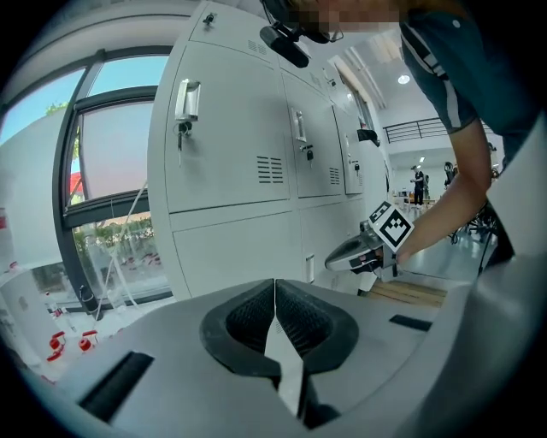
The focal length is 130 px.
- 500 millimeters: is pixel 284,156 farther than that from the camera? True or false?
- false
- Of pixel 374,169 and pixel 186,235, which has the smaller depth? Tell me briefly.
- pixel 186,235
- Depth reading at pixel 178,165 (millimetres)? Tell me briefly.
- Around 177 millimeters.
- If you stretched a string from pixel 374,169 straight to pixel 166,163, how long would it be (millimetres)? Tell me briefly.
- Approximately 1089 millimeters.
